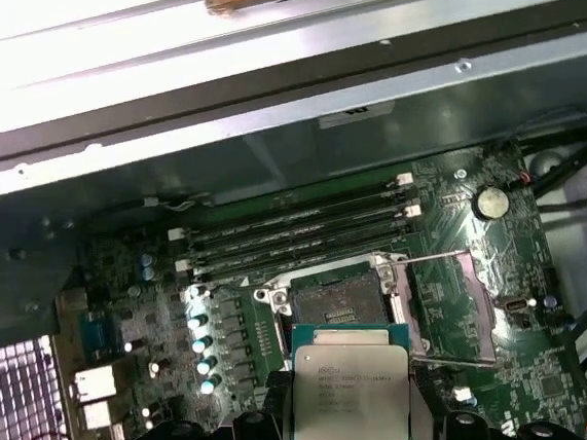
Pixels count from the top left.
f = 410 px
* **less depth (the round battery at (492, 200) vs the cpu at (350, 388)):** the cpu
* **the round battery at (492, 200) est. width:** 2.4 cm
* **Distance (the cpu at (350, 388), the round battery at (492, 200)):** 16.6 cm
